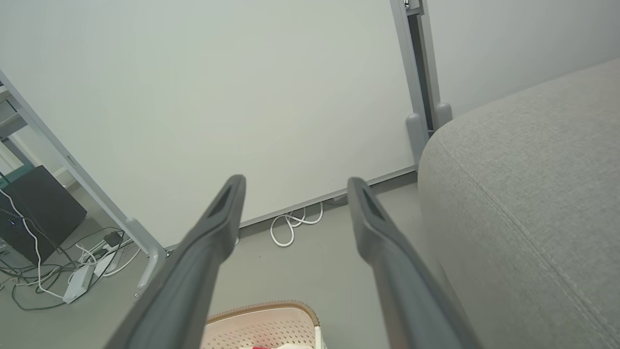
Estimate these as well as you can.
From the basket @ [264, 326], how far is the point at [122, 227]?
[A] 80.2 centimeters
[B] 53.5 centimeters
A
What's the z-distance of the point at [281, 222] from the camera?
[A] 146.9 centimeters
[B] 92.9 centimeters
B
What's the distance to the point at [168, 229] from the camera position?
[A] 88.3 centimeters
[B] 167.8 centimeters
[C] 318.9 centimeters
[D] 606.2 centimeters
A
